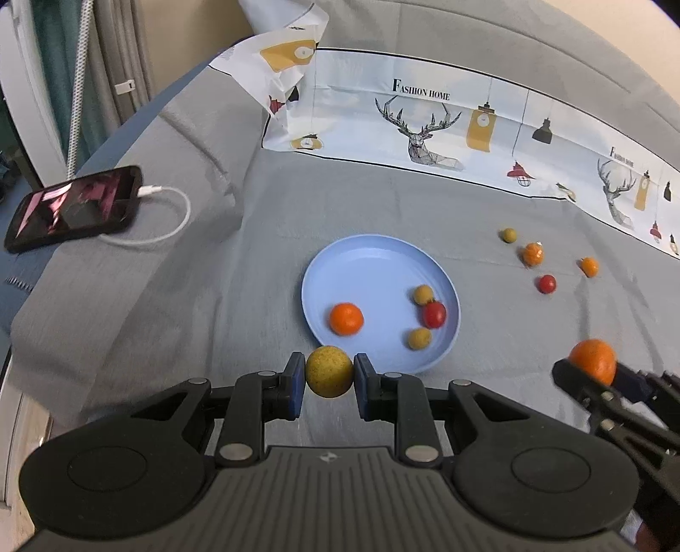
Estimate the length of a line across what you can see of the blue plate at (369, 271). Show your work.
Actual span: about 19.7 cm
Edge pixels: (309, 265), (455, 338)
Span in pixels = sqrt((455 - 309)^2 + (338 - 265)^2) = 163 px
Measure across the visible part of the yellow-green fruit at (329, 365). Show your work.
Actual span: about 2.2 cm
Edge pixels: (329, 345), (329, 398)
Span in pixels = 398 - 345 = 53 px
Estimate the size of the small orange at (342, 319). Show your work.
Actual span: about 3.9 cm
Edge pixels: (329, 319), (364, 319)
Span in pixels = 364 - 329 = 35 px
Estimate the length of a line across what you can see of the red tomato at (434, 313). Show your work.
Actual span: about 3.2 cm
Edge pixels: (434, 301), (434, 328)
Span in pixels = 328 - 301 = 27 px
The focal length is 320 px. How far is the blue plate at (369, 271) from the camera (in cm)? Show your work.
Distance from the camera = focal length * actual span / span in pixels = 320 * 19.7 / 163 = 38.7 cm
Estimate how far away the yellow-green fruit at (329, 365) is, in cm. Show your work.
Distance from the camera = focal length * actual span / span in pixels = 320 * 2.2 / 53 = 13.3 cm
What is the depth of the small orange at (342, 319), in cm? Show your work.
Distance from the camera = focal length * actual span / span in pixels = 320 * 3.9 / 35 = 35.7 cm
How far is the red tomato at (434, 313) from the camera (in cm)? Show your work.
Distance from the camera = focal length * actual span / span in pixels = 320 * 3.2 / 27 = 37.9 cm
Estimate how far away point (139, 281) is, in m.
0.22
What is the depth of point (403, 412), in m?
0.08
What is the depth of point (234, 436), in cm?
6.5
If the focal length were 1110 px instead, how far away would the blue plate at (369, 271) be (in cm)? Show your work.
Distance from the camera = focal length * actual span / span in pixels = 1110 * 19.7 / 163 = 134.2 cm
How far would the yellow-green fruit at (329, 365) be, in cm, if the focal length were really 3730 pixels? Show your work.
Distance from the camera = focal length * actual span / span in pixels = 3730 * 2.2 / 53 = 154.8 cm
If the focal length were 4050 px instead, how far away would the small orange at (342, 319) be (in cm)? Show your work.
Distance from the camera = focal length * actual span / span in pixels = 4050 * 3.9 / 35 = 451.3 cm
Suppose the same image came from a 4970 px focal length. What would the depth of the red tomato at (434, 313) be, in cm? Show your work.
Distance from the camera = focal length * actual span / span in pixels = 4970 * 3.2 / 27 = 589.0 cm
